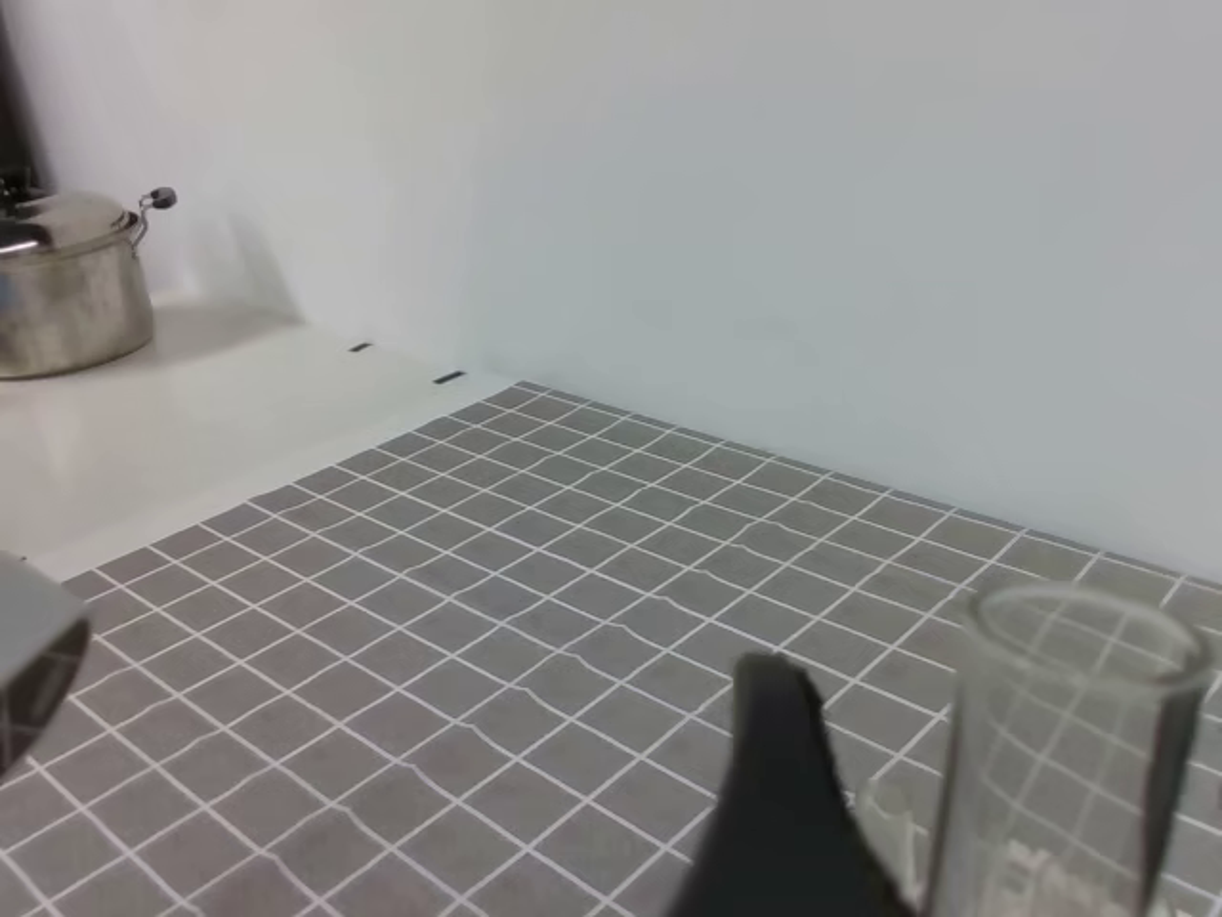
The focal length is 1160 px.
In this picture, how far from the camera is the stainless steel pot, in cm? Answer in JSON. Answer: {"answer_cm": 109.6}
